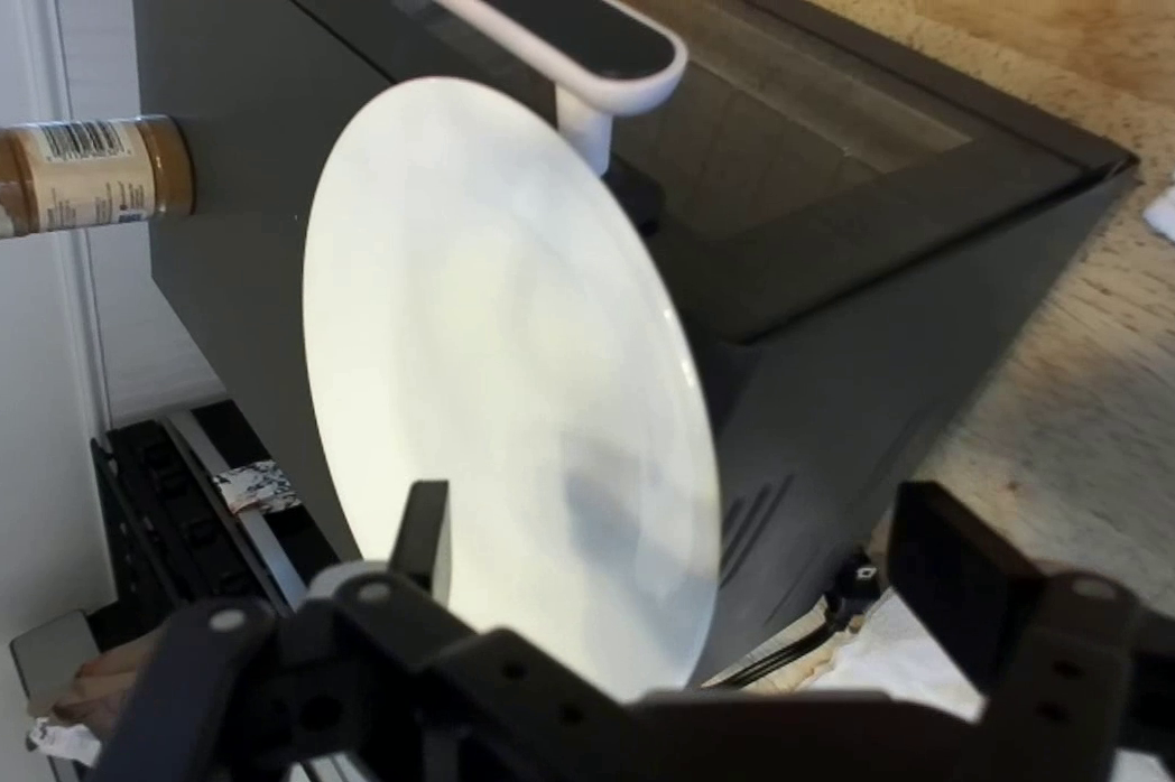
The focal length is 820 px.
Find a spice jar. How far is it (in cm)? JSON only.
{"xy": [76, 173], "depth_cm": 32.9}
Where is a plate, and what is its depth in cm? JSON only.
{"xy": [500, 313], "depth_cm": 18.6}
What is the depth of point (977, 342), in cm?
26.0
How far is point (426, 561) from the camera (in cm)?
12.7
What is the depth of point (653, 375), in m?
0.149
